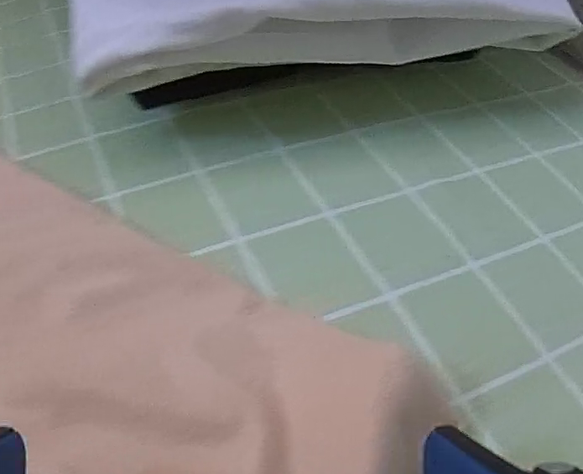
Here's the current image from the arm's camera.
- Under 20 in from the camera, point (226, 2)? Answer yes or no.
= yes
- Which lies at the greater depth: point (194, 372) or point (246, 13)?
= point (246, 13)
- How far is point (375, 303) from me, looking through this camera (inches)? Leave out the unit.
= 8.4
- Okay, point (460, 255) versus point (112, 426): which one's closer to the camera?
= point (112, 426)
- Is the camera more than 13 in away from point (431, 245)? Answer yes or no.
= no
